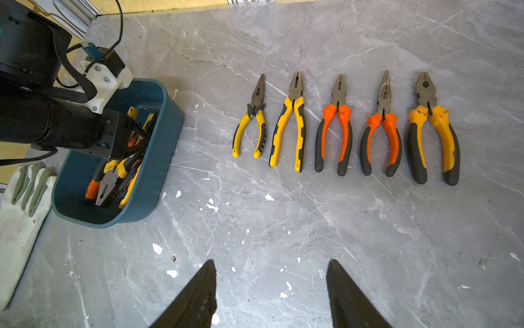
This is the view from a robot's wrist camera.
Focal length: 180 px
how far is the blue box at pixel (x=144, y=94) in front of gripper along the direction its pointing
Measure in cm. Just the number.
33.6
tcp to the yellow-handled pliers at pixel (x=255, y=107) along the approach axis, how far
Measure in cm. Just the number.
28.2
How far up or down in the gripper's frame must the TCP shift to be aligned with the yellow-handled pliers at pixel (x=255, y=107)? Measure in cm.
up: 2.5
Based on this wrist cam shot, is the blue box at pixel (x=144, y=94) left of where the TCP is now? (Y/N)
Y
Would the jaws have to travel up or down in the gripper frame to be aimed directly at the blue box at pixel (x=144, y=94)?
up
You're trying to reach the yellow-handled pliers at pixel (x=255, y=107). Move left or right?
left
